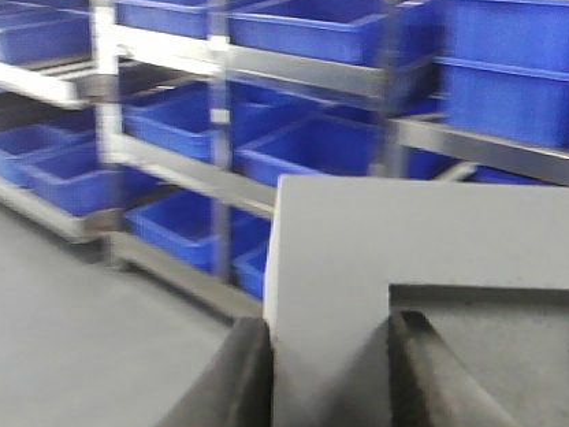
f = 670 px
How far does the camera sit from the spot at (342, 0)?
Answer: The camera is separated from the spot at (342, 0) by 2.11 m.
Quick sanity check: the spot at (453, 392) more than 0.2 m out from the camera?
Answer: No.
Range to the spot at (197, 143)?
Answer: The distance between the lens and the spot at (197, 143) is 2.29 m.
